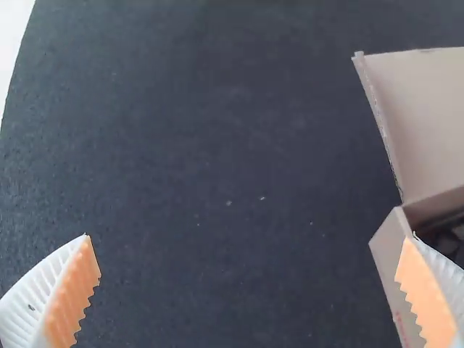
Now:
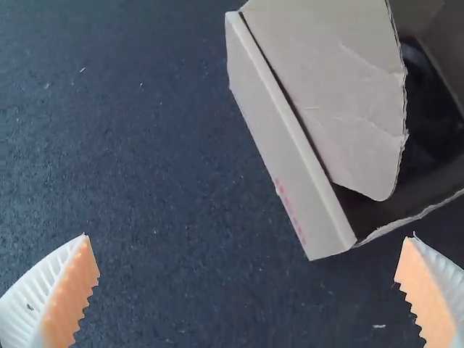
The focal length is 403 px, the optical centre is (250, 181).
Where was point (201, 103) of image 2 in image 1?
[352, 247]
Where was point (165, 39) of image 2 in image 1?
[328, 189]
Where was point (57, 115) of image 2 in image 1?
[237, 231]
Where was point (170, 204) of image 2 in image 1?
[322, 316]
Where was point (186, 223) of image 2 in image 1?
[332, 330]
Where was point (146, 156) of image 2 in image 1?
[310, 280]
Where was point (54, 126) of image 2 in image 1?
[234, 240]
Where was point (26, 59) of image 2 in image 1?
[203, 170]
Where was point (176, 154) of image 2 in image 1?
[331, 282]
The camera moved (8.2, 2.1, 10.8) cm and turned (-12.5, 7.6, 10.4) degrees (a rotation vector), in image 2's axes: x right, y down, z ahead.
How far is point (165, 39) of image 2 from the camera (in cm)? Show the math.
In image 1: (328, 189)
Lens distortion: too large to triangulate
Estimated depth ≈ 27.8 cm
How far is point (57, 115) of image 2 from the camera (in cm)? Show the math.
In image 1: (237, 231)
Lens distortion: too large to triangulate
Estimated depth ≈ 25.8 cm
